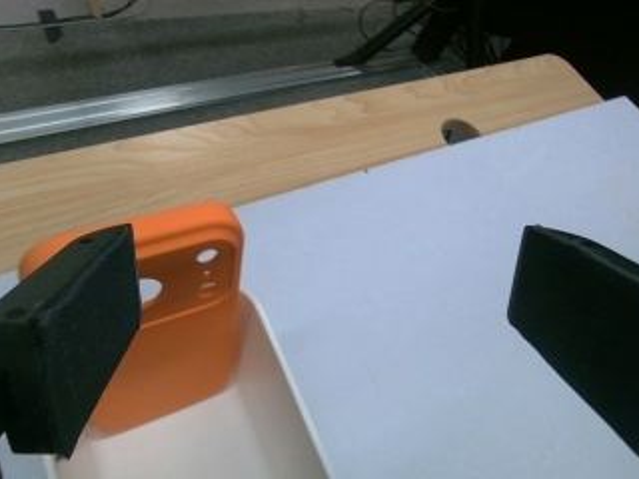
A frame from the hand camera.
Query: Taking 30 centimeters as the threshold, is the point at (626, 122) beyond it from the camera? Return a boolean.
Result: True
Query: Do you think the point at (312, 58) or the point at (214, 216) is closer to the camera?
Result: point at (214, 216)
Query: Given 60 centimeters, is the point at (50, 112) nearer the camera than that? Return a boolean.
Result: False
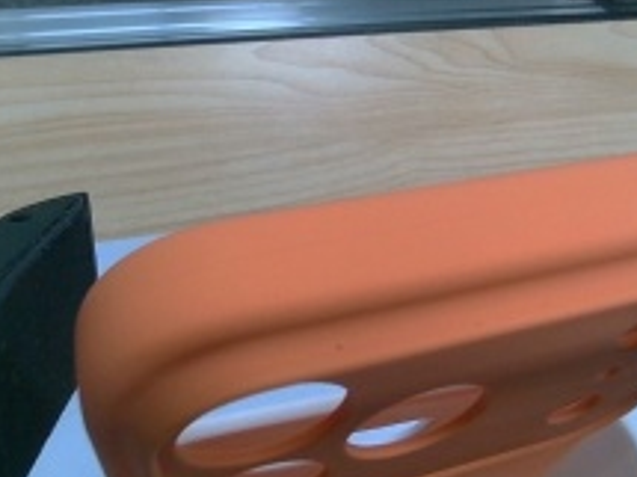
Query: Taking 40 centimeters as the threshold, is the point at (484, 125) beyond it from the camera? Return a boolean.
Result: False
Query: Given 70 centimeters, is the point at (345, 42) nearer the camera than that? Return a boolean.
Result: True
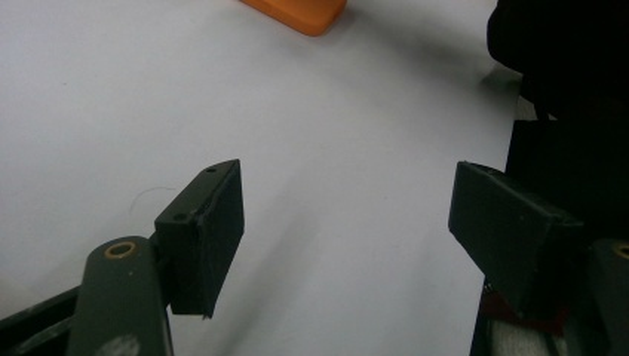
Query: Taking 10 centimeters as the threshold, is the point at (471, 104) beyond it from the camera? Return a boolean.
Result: True
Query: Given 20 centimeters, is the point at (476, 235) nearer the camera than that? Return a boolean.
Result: True
